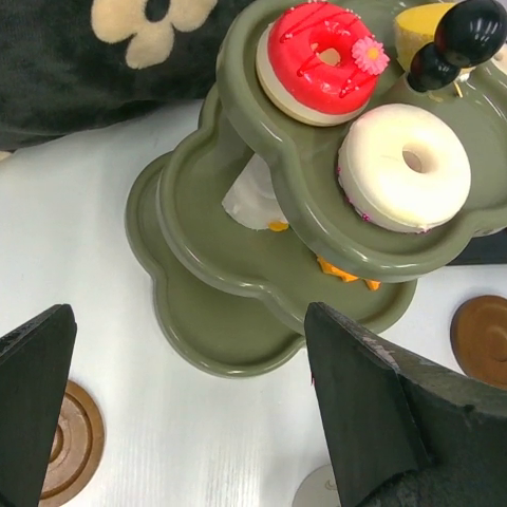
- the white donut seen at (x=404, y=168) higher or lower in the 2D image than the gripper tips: Higher.
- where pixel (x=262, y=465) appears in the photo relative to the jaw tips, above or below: Below.
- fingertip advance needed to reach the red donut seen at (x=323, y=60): 0.16 m.
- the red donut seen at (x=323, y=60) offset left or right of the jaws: 0.07 m right.
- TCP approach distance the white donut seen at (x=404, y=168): 0.09 m.
